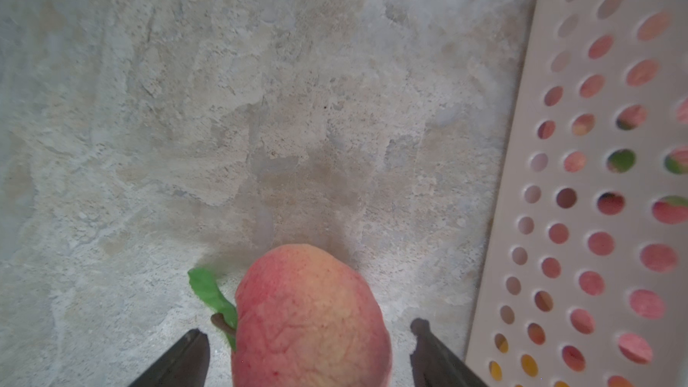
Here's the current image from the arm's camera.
Would the gripper have to move left or right to meet the basket at column 529, row 152? Answer: right
Which way, up or down in the wrist camera picture, should the jaws move so they point straight at the basket at column 529, row 152? Answer: up
In the direction the gripper is pointing, how far off is the basket at column 529, row 152, in cm? Answer: approximately 5.9 centimeters
